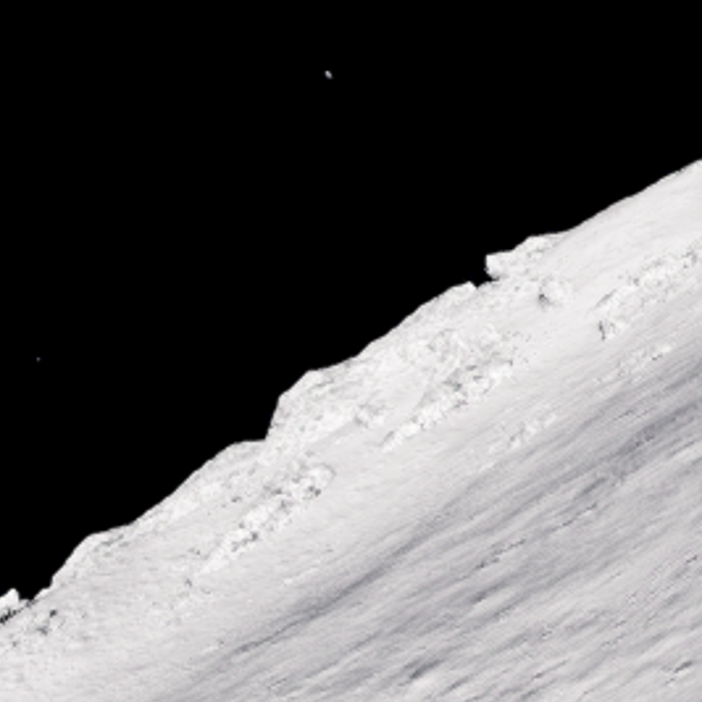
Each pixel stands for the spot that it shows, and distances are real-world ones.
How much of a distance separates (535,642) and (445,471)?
32076 millimetres

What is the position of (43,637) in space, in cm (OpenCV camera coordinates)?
(-2033, 1911, 5329)

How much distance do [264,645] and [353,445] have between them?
93.4ft

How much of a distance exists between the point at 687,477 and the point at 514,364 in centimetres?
3939

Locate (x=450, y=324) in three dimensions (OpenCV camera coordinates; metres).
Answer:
(9.08, -1.73, 77.88)

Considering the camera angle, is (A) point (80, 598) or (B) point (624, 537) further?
(A) point (80, 598)

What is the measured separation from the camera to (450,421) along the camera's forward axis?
6036cm

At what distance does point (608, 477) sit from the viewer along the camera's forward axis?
3001 centimetres

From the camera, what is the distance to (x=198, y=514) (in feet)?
223

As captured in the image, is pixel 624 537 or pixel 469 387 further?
pixel 469 387

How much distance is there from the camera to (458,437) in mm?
57012

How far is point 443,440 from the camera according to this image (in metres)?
58.1

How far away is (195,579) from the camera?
179 ft

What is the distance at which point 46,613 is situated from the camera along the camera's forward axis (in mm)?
56250

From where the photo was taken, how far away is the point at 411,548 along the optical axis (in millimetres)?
41009

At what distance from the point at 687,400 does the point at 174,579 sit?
36.2 meters

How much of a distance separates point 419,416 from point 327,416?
13.6 meters

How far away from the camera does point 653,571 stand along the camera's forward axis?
65.7 feet

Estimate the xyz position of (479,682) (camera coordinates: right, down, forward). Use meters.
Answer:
(3.25, 8.43, 20.09)

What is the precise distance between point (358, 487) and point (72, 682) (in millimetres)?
22295
